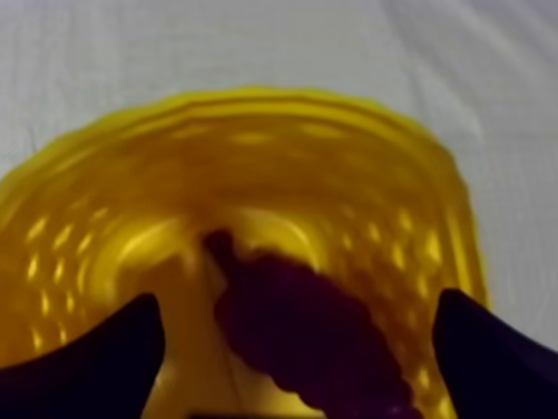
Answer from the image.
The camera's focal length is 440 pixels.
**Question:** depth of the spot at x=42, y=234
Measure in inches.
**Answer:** 6.1 in.

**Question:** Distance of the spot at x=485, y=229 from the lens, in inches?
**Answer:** 10.0 in.

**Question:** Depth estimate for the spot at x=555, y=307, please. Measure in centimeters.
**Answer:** 25.5 cm.

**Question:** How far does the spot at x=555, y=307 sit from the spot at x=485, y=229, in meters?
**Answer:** 0.085 m.

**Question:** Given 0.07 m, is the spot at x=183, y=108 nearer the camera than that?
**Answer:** No.

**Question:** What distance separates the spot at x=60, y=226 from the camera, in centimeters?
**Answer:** 16.4 cm.

